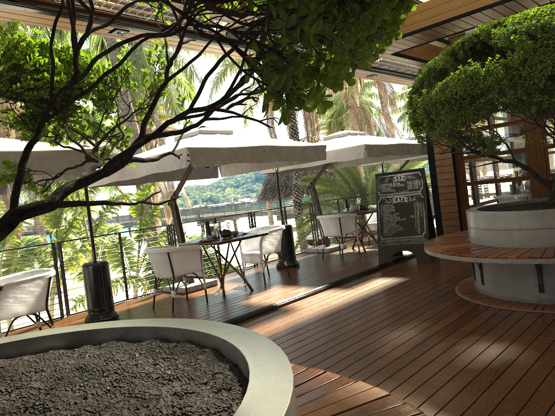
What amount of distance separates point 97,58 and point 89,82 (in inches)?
43.5

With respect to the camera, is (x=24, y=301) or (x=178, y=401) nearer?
(x=178, y=401)

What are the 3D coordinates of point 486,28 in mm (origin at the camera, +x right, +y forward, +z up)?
(1881, 4314, 1531)

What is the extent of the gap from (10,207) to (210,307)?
469cm

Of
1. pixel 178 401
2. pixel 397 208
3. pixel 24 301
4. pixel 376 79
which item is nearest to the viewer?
pixel 178 401

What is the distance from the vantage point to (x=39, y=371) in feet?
4.63

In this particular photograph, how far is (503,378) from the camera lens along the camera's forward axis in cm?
291

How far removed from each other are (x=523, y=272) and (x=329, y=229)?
4.29 m

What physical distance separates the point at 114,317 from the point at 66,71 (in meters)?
4.09

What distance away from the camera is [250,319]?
501cm

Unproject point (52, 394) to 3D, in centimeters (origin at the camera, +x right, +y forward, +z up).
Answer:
(-57, 123, -50)

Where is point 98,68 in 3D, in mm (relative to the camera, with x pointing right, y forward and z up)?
(-836, 2248, 610)

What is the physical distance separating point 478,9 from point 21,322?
16.9 metres

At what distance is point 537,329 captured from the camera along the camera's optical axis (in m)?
3.69

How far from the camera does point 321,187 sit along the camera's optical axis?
1586cm

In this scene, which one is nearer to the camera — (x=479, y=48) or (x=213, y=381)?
(x=213, y=381)

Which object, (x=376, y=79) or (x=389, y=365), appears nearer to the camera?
(x=389, y=365)

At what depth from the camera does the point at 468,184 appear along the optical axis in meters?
8.27

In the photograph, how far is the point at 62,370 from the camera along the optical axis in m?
1.42

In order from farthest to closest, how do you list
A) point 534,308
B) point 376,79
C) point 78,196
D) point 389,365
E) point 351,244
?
point 78,196 → point 351,244 → point 376,79 → point 534,308 → point 389,365

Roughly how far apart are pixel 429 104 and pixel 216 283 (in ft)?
14.2

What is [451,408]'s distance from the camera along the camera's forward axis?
2619 millimetres

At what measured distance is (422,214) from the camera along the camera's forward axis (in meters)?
7.17
